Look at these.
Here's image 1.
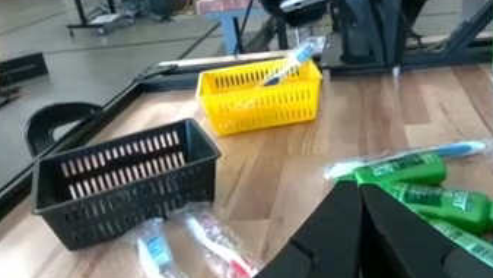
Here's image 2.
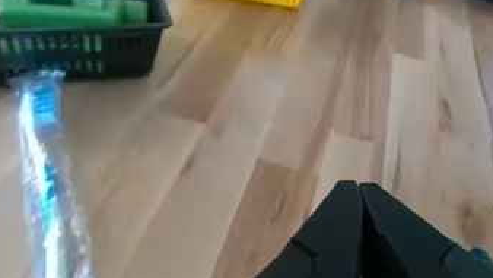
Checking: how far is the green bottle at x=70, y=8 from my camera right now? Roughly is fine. 36 cm
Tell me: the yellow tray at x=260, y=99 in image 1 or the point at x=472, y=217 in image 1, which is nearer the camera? the point at x=472, y=217 in image 1
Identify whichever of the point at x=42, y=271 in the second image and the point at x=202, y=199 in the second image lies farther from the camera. the point at x=202, y=199 in the second image
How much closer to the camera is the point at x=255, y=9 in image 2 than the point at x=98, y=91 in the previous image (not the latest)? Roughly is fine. 313 cm
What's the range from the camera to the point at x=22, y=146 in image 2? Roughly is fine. 31 cm
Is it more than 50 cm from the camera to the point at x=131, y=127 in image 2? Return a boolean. false
